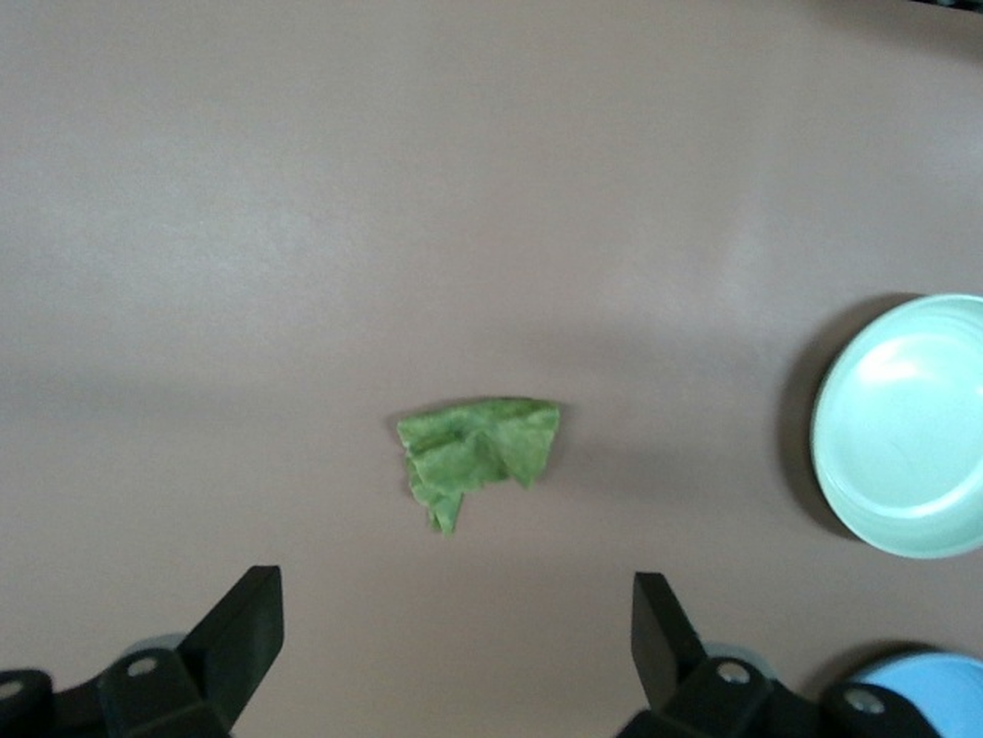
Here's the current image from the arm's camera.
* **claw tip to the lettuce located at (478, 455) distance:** 25.3 cm
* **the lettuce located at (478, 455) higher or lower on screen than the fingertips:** higher
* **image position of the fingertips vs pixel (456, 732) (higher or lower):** higher
